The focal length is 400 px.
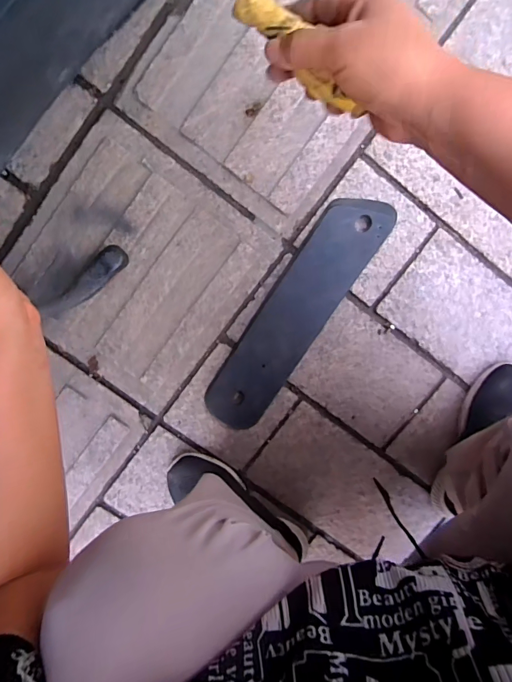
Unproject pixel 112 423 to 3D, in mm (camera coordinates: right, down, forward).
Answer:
(-210, 122, 585)

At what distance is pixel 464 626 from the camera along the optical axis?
7.88 inches

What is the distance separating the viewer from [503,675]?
0.578 feet

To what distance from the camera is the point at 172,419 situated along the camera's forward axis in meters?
0.590

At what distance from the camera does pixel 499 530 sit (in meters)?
0.305

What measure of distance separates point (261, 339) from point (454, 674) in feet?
1.343

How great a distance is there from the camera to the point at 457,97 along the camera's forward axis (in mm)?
232

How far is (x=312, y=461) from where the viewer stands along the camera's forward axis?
0.604m

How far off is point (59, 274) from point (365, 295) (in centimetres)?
43.1

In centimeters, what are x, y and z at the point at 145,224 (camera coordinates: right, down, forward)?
(-15.1, -16.0, 54.7)

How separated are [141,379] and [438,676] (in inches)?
18.52

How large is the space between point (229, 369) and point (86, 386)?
0.211m

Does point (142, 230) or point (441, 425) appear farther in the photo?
point (441, 425)

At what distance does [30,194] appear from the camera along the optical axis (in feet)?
1.760

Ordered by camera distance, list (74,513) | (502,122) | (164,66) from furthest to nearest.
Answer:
(74,513)
(164,66)
(502,122)

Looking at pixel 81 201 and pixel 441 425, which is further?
pixel 441 425

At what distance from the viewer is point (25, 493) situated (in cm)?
30.9

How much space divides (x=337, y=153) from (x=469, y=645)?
53.4 cm

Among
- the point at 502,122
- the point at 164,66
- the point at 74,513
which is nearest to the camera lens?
the point at 502,122

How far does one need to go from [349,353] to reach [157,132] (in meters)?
0.404

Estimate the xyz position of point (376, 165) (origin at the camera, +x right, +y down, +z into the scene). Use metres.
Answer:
(0.166, -0.242, 0.551)

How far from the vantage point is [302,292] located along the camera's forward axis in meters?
0.557

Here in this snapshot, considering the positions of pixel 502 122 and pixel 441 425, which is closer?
pixel 502 122
